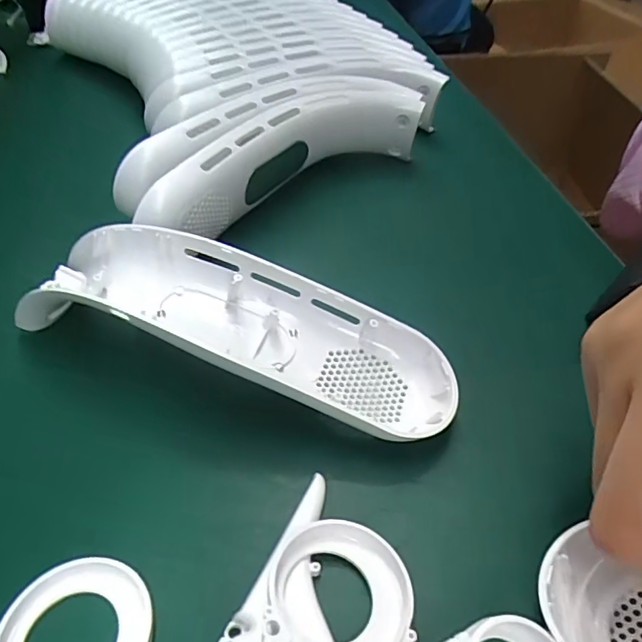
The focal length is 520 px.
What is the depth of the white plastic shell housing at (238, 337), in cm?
22.4
